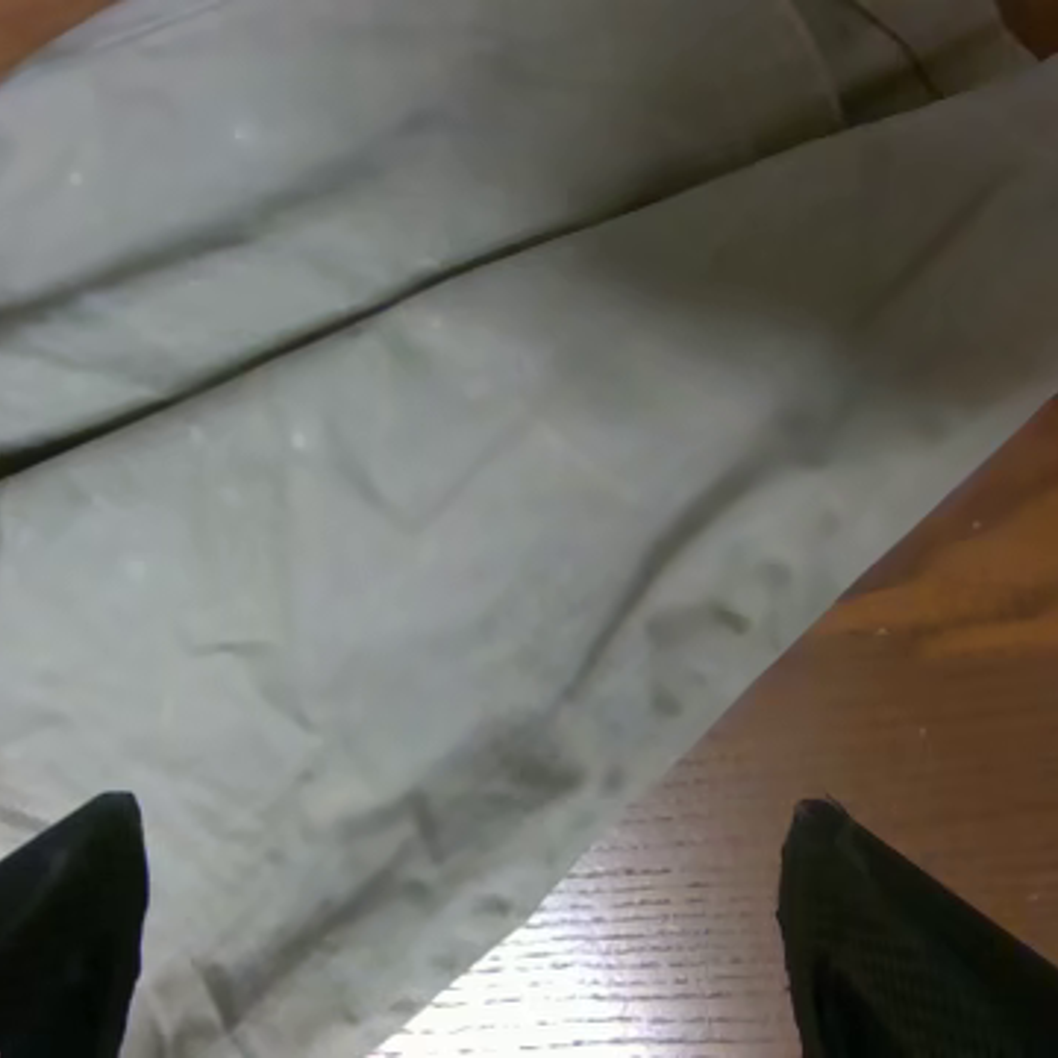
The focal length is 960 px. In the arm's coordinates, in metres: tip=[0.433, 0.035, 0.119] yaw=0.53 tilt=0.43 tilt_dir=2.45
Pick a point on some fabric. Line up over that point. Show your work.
Fabric: pixel (301, 436)
Going straight down, the gripper lands at: (553, 660)
Error right in the image ≈ -0.060 m
Error up in the image ≈ 0.052 m
Image right, in the arm's axes = (cos(yaw), sin(yaw)) = (cos(0.53), sin(0.53)) = (0.863, 0.506)
Image up, in the arm's axes = (-sin(yaw), cos(yaw)) = (-0.506, 0.863)
Move = error right * image right + error up * image up = -0.060 * (0.863, 0.506) + 0.052 * (-0.506, 0.863) = (-0.078, 0.015) m
Target = tip + move = (0.433, 0.035) + (-0.078, 0.015) = (0.355, 0.050) m
Distance to move = sqrt((-0.078)^2 + 0.015^2) = 0.079 m
Lined up to begin with (within 0.02 m)? 0.079 >= 0.02, so no
